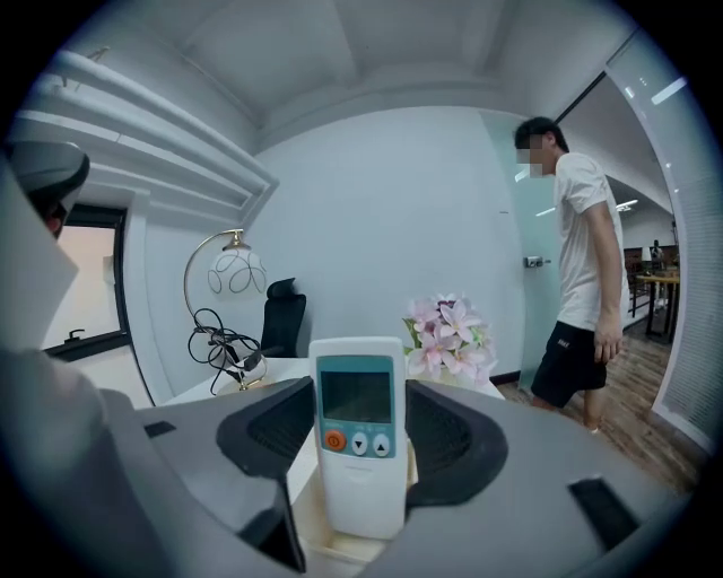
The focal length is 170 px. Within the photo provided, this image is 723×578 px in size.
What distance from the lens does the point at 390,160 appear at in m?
1.114

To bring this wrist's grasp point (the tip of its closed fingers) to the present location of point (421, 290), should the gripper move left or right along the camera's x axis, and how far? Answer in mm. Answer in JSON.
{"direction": "right", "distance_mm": 431}

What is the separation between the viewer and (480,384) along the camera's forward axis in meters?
0.205

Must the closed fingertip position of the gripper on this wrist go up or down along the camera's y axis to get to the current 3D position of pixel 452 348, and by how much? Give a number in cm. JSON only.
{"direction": "down", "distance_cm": 2.5}

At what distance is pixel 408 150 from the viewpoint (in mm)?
1077

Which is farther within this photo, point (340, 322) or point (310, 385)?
point (340, 322)

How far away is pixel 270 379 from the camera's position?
16.64 inches

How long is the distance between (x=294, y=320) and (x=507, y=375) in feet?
5.807

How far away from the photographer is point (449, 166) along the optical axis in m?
1.028

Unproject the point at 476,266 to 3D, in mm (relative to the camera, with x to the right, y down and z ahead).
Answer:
(810, -204, 1064)

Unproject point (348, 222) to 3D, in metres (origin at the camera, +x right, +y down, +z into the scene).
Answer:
(-0.097, -0.550, 1.224)

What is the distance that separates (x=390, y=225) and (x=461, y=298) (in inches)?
40.49

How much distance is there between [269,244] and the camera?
1.399 metres

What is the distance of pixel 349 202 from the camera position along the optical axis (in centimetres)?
120.9

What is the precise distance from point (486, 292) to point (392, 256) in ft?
2.386

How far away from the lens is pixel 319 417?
96 mm

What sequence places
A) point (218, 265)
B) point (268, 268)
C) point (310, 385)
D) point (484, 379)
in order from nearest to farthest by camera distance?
point (310, 385)
point (484, 379)
point (218, 265)
point (268, 268)

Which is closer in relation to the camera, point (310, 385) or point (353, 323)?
point (310, 385)

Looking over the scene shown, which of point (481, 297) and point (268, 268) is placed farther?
point (268, 268)

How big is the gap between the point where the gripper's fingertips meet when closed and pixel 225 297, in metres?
0.328

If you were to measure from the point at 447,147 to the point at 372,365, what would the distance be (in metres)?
1.663

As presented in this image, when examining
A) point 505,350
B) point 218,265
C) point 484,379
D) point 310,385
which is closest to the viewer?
point 310,385

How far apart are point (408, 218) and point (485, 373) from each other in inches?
45.36

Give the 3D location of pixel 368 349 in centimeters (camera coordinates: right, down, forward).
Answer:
(0.4, 3.2, 9.9)

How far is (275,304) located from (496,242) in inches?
71.57

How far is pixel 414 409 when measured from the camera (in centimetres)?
8.6

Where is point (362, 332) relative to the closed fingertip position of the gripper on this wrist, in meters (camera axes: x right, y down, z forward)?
(0.012, 0.222, 1.153)
